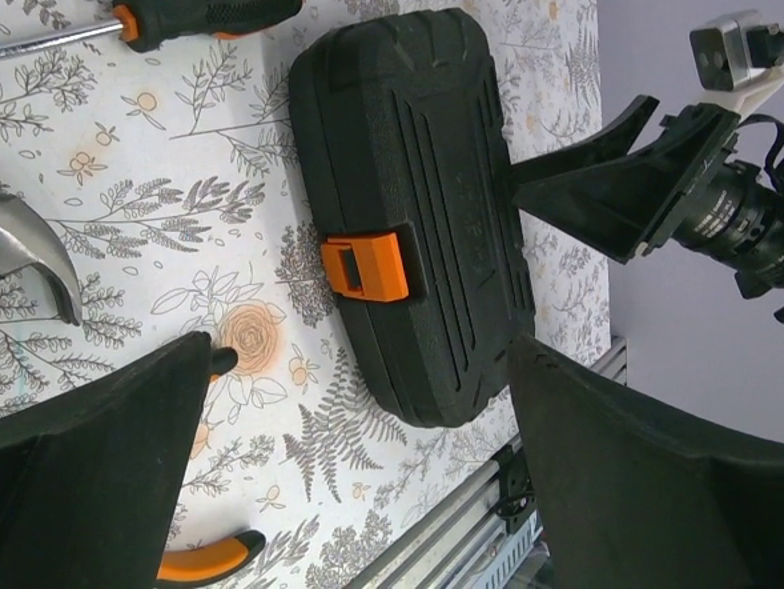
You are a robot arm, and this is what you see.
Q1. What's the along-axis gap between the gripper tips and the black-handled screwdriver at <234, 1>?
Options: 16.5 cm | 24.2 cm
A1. 16.5 cm

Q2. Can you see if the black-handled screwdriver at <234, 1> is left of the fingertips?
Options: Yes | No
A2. Yes

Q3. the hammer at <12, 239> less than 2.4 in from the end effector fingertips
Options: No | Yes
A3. No

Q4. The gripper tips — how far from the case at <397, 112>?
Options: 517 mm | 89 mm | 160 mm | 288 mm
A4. 160 mm

